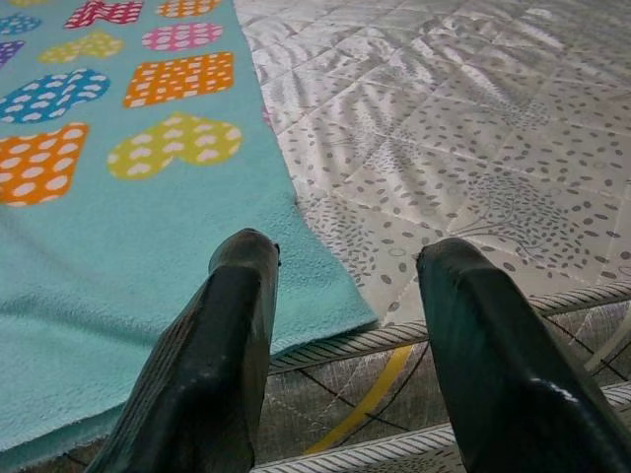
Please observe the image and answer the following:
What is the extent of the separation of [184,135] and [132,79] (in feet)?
0.63

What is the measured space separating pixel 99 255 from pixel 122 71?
1.238ft

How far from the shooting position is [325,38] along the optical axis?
0.61m

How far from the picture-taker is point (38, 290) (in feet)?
0.86

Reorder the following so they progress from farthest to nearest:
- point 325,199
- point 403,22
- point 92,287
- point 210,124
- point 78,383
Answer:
point 403,22
point 210,124
point 325,199
point 92,287
point 78,383

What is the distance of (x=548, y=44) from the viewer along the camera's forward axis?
21.04 inches

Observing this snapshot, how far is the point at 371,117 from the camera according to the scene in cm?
42.3

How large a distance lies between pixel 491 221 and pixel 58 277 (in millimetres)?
305

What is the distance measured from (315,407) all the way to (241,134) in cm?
27.6

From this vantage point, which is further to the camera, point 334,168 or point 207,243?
point 334,168

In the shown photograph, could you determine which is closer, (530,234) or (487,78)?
(530,234)

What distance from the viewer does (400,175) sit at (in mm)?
345

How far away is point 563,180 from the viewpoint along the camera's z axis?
0.33 metres

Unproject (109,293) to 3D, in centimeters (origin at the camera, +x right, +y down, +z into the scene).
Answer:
(-13.0, 3.9, 25.5)

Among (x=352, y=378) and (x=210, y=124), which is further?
(x=210, y=124)

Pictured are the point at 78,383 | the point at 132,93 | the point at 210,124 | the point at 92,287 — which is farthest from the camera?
the point at 132,93

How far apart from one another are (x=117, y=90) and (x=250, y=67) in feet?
0.56

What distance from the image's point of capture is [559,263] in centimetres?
26.5

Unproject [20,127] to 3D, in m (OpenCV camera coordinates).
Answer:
(-0.330, -0.117, 0.454)

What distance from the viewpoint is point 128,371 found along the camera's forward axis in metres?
0.22

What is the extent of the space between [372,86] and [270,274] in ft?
1.43

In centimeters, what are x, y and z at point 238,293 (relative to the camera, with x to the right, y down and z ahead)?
(-1.3, 1.1, 7.0)

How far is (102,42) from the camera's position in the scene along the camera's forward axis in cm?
64.3
